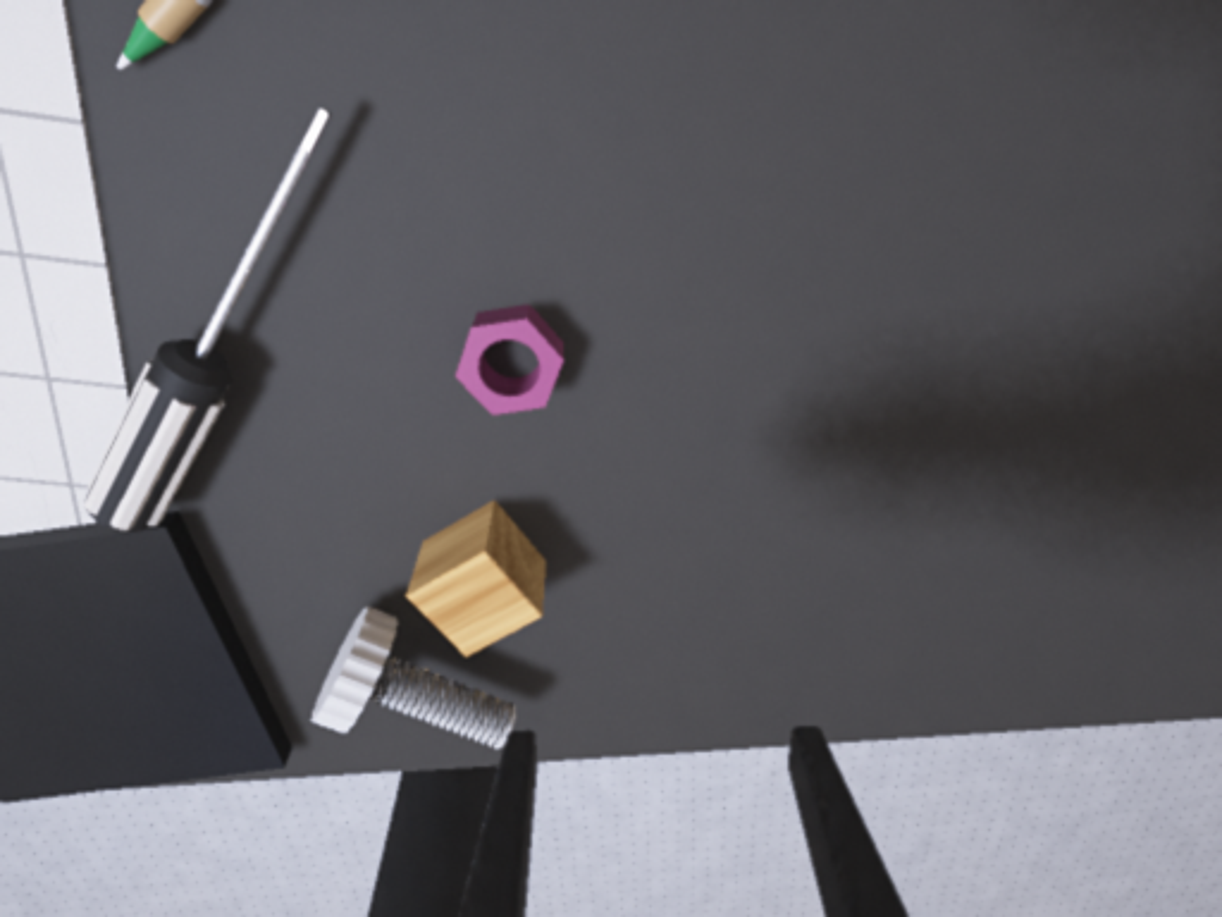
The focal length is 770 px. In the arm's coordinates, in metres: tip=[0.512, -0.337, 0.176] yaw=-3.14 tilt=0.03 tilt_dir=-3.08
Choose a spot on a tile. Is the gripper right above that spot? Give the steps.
Tile: pixel (122, 667)
Spot straight below the gripper: (625, 443)
Error right in the image ≈ -0.168 m
Error up in the image ≈ -0.075 m
Image right, in the arm's axes = (cos(yaw), sin(yaw)) = (cos(-3.14), sin(-3.14)) = (-1.000, -0.002)
Image up, in the arm's axes = (-sin(yaw), cos(yaw)) = (0.002, -1.000)
Move = error right × image right + error up × image up = -0.168 × (-1.000, -0.002) + (-0.075) × (0.002, -1.000) = (0.168, 0.075) m
New position = tip + move = (0.512, -0.337) + (0.168, 0.075) = (0.680, -0.262) m
Length of the move = √(0.168² + 0.075²) = 0.184 m
Lined up (within 0.02 m)? 0.184 ≥ 0.02, so no
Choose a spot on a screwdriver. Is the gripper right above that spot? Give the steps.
Screwdriver: pixel (180, 395)
Spot straight below the gripper: (625, 443)
Error right in the image ≈ -0.117 m
Error up in the image ≈ 0.027 m
Image right, in the arm's axes = (cos(yaw), sin(yaw)) = (cos(-3.14), sin(-3.14)) = (-1.000, -0.002)
Image up, in the arm's axes = (-sin(yaw), cos(yaw)) = (0.002, -1.000)
Move = error right × image right + error up × image up = -0.117 × (-1.000, -0.002) + 0.027 × (0.002, -1.000) = (0.117, -0.027) m
New position = tip + move = (0.512, -0.337) + (0.117, -0.027) = (0.629, -0.364) m
Length of the move = √(0.117² + (-0.027)²) = 0.120 m
Lined up (within 0.02 m)? 0.120 ≥ 0.02, so no
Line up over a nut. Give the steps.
Nut: pixel (500, 385)
Spot straight below the gripper: (625, 443)
Error right in the image ≈ -0.036 m
Error up in the image ≈ 0.023 m
Image right, in the arm's axes = (cos(yaw), sin(yaw)) = (cos(-3.14), sin(-3.14)) = (-1.000, -0.002)
Image up, in the arm's axes = (-sin(yaw), cos(yaw)) = (0.002, -1.000)
Move = error right × image right + error up × image up = -0.036 × (-1.000, -0.002) + 0.023 × (0.002, -1.000) = (0.036, -0.023) m
New position = tip + move = (0.512, -0.337) + (0.036, -0.023) = (0.548, -0.360) m
Length of the move = √(0.036² + (-0.023)²) = 0.043 m
Lined up to begin with (within 0.02 m)? 0.043 ≥ 0.02, so no
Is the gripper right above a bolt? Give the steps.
Bolt: pixel (404, 688)
Spot straight below the gripper: (625, 443)
Error right in the image ≈ -0.072 m
Error up in the image ≈ -0.076 m
Image right, in the arm's axes = (cos(yaw), sin(yaw)) = (cos(-3.14), sin(-3.14)) = (-1.000, -0.002)
Image up, in the arm's axes = (-sin(yaw), cos(yaw)) = (0.002, -1.000)
Move = error right × image right + error up × image up = -0.072 × (-1.000, -0.002) + (-0.076) × (0.002, -1.000) = (0.072, 0.076) m
New position = tip + move = (0.512, -0.337) + (0.072, 0.076) = (0.584, -0.261) m
Length of the move = √(0.072² + 0.076²) = 0.105 m
Lined up (within 0.02 m)? 0.105 ≥ 0.02, so no
